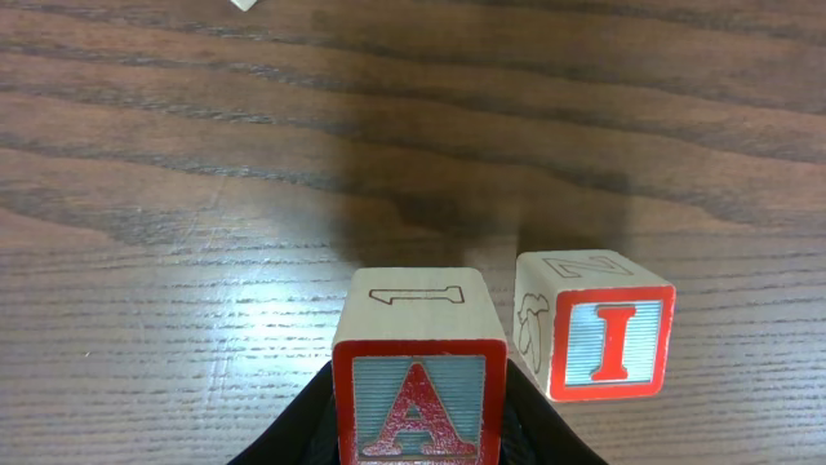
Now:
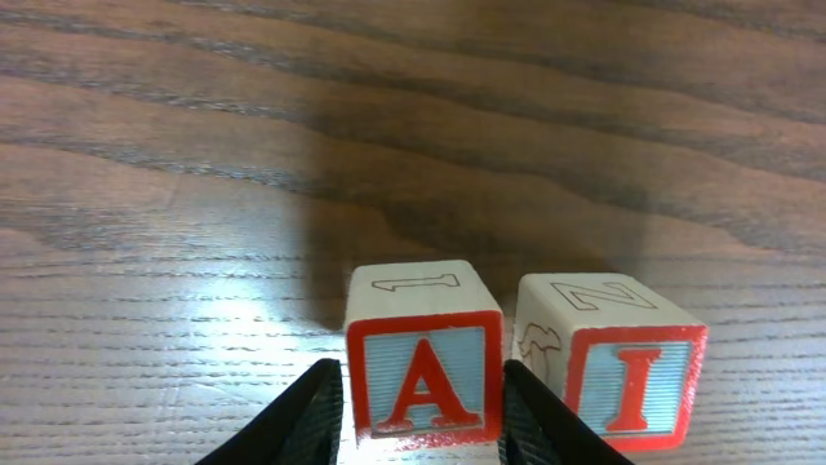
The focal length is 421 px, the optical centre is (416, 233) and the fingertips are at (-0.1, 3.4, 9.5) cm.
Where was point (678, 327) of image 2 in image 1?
[649, 288]
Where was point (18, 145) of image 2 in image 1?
[94, 159]
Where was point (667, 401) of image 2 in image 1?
[645, 353]
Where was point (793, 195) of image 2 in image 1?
[761, 174]
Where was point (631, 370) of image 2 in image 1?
[610, 326]
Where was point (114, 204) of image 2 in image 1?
[171, 205]
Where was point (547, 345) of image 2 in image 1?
[539, 309]
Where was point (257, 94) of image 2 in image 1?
[286, 108]
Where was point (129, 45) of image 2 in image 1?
[182, 73]
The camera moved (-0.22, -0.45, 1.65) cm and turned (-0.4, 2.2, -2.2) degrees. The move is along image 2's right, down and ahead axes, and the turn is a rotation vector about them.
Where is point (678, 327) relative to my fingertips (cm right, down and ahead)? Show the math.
In image 1: (649, 288)
Lens distortion: small
With the camera's turn undone = (649, 288) rotated by (0.4, -2.2, 2.2) degrees = (626, 292)
Parallax in x = 626 - 678 = -52 px
Pixels from centre = 626 - 416 = 210 px
Depth = (focal length * move right - pixels from centre * move ahead) / parallax = (421 * (-0.22) - 210 * 1.65) / (-52) = (-92.62 - 346.5) / (-52) = -439.12 / (-52) = 8.4 cm
Right of the camera = (x - centre x) * depth / focal length = (678 - 416) * 8.4 / 421 = 5.2 cm
Down from the camera = (y - centre y) * depth / focal length = (327 - 233) * 8.4 / 421 = 1.9 cm
Offset = (right, down, depth) - fingertips = (5.2, 1.9, 8.4) - (-0.1, 3.4, 9.5) = (5.3, -1.5, -1.1) cm
Between the fingers? no
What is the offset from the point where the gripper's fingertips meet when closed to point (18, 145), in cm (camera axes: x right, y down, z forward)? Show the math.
In image 1: (94, 159)
Lens distortion: small
With the camera's turn undone = (94, 159) rotated by (0.4, -2.2, 2.2) degrees = (70, 141)
Parallax in x = 70 - 18 = 52 px
Pixels from centre = 70 - 416 = -346 px
Depth = (focal length * move right - pixels from centre * move ahead) / parallax = (421 * (-0.22) - (-346) * 1.65) / 52 = (-92.62 - (-570.9)) / 52 = 478.28 / 52 = 9.2 cm
Right of the camera = (x - centre x) * depth / focal length = (18 - 416) * 9.2 / 421 = -8.7 cm
Down from the camera = (y - centre y) * depth / focal length = (145 - 233) * 9.2 / 421 = -1.9 cm
Offset = (right, down, depth) - fingertips = (-8.7, -1.9, 9.2) - (-0.1, 3.4, 9.5) = (-8.6, -5.3, -0.3) cm
Between the fingers? no
